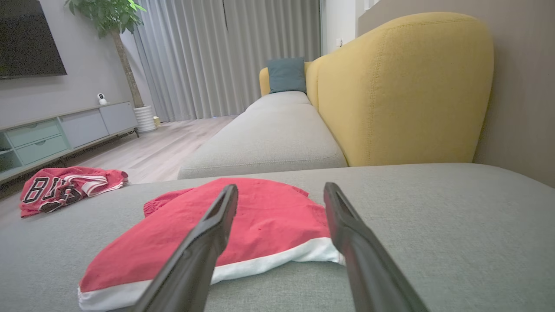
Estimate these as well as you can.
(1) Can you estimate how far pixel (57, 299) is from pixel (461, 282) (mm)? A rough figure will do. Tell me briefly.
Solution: Best guess: 424 mm.
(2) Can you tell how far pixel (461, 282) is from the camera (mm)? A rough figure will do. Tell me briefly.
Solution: Depth: 193 mm.
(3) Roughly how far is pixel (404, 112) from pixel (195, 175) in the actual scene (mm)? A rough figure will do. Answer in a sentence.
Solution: I'd say 603 mm.
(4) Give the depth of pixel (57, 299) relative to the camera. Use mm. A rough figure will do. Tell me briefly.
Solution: 225 mm or so.
